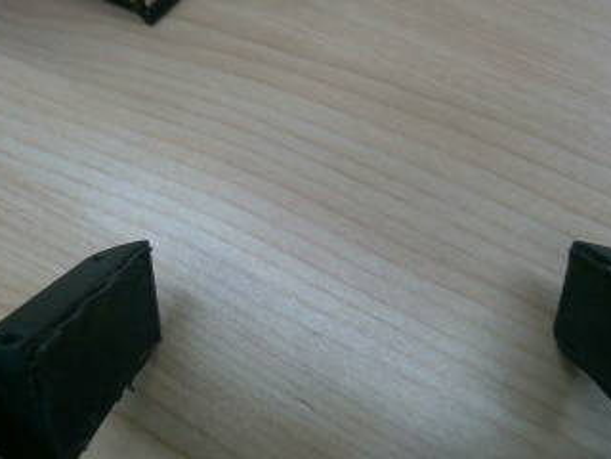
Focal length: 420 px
how far is it the spot at pixel (270,25) to the spot at pixel (6,131)
In inches, please.
3.5 inches
distance from camera to the spot at pixel (592,360), in inches?
3.0 inches
Please compute the straight-line distance between the spot at pixel (592,360) and the spot at pixel (283,152). In inches, please.
3.5 inches
Estimate how far from the lens the spot at pixel (41,264) is. In inches, please.
4.2 inches
whether the spot at pixel (6,131) is farther from the viewer than the spot at pixel (583,262)
Yes or no?
Yes
What distance is the spot at pixel (283,152) from the camera at, in inches?
4.7 inches
Which one is more in the foreground, the spot at pixel (270,25) or the spot at pixel (489,180)?
The spot at pixel (489,180)
